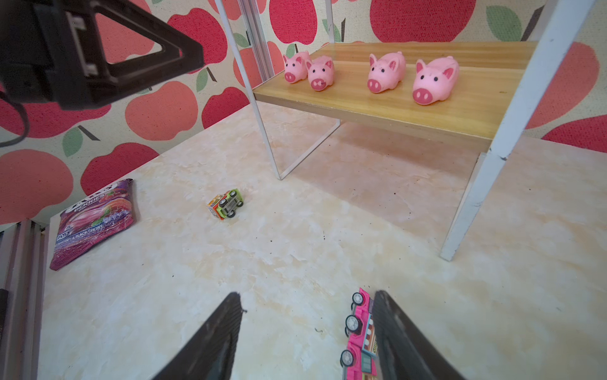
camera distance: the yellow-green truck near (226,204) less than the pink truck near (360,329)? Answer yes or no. No.
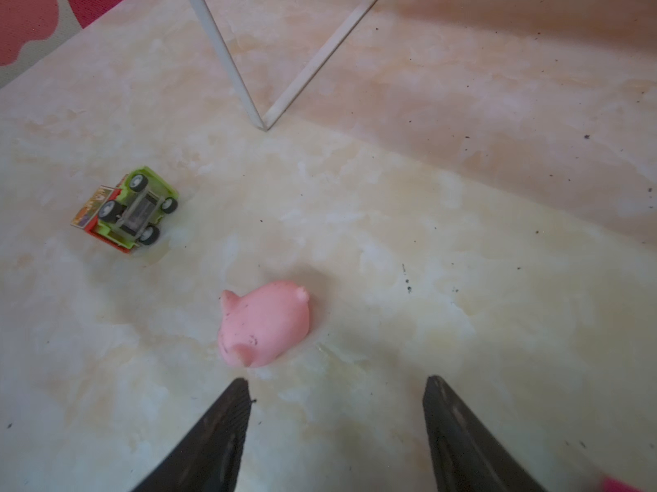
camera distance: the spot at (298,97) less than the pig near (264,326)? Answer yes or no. No.
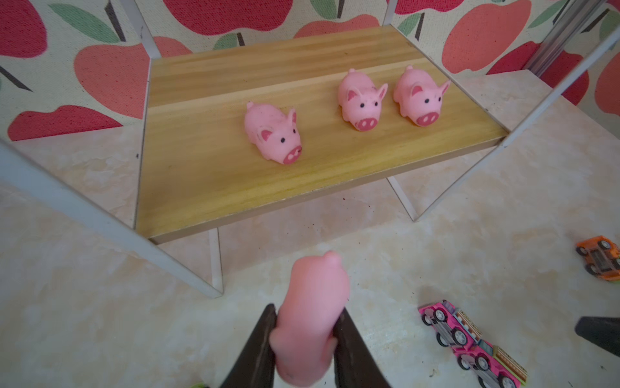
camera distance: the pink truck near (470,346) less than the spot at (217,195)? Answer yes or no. No.
